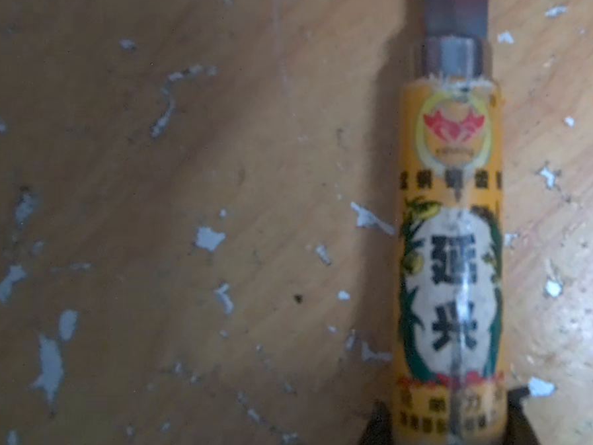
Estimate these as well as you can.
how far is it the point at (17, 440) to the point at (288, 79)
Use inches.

3.9in

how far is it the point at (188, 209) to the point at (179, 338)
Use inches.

1.1in

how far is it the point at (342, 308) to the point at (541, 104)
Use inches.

2.4in

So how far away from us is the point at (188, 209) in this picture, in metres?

0.112m

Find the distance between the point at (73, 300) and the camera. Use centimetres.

12.2cm

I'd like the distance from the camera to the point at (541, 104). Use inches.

3.4in

